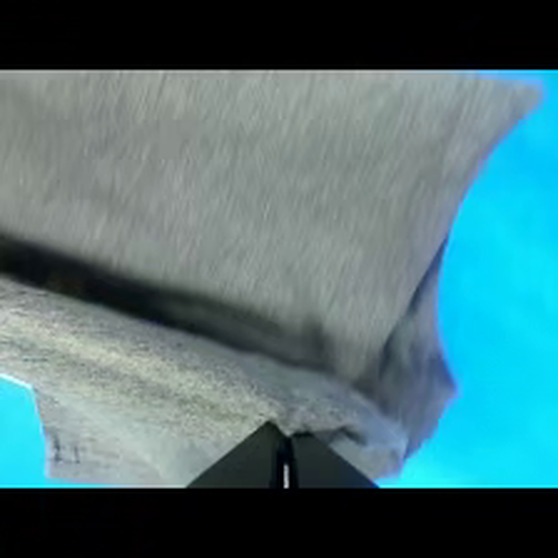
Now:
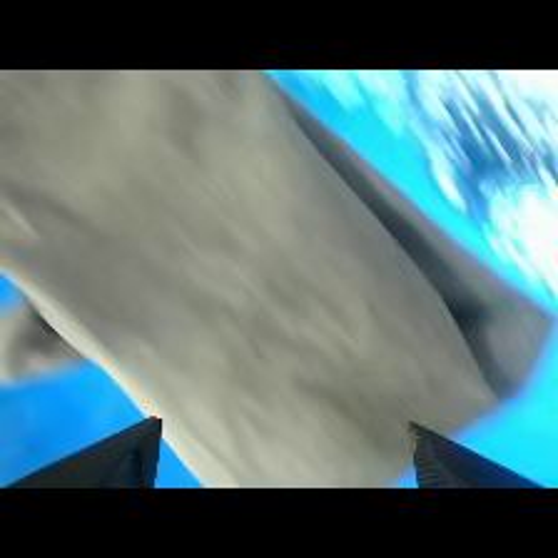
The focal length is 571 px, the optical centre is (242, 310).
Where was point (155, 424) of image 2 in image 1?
on the gripper
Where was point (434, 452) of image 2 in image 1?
on the gripper
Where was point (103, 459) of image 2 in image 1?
on the gripper
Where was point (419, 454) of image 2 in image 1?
on the gripper
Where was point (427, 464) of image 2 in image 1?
on the gripper
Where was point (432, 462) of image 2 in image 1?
on the gripper
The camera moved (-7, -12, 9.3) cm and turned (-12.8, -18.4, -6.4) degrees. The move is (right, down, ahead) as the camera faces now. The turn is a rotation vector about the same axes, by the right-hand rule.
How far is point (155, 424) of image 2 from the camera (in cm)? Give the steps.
Same point in image 1: it moves with the camera, so can't triangulate
Estimated depth ≈ 15.9 cm
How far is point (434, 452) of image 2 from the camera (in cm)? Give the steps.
Same point in image 1: it moves with the camera, so can't triangulate
Estimated depth ≈ 13.9 cm
